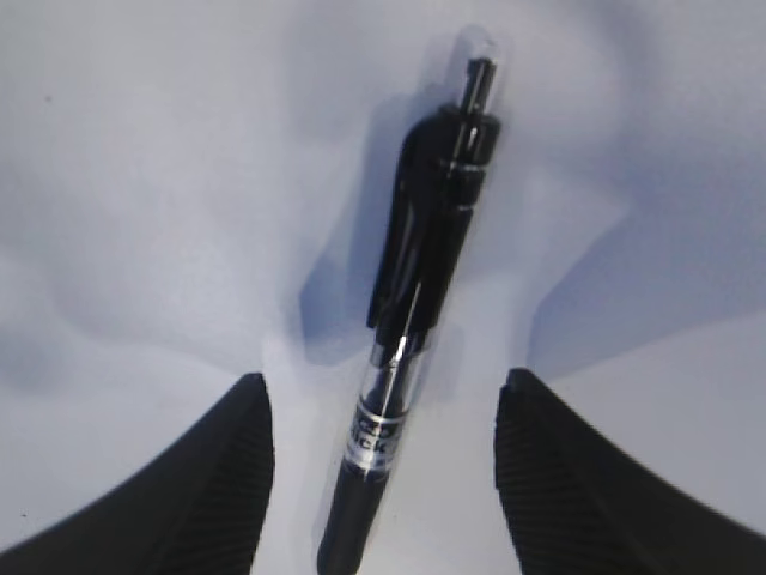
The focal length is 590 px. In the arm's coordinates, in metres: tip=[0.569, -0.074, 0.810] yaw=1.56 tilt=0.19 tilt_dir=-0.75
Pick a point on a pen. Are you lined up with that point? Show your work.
Pen: pixel (414, 312)
Spot straight below the gripper: (381, 373)
Gap right in the image ≈ 0.007 m
Gap up in the image ≈ 0.015 m
Image right, in the arm's axes = (cos(yaw), sin(yaw)) = (cos(1.56), sin(1.56)) = (0.011, 1.000)
Image up, in the arm's axes = (-sin(yaw), cos(yaw)) = (-1.000, 0.011)
Move = gap right · image right + gap up · image up = 0.007 · (0.011, 1.000) + 0.015 · (-1.000, 0.011) = (-0.015, 0.007) m
Goal = tip + move = (0.569, -0.074) + (-0.015, 0.007) = (0.554, -0.067) m
Distance to move = √((-0.015)² + 0.007²) = 0.017 m
Lined up (within 0.02 m)? 0.017 < 0.02, so yes
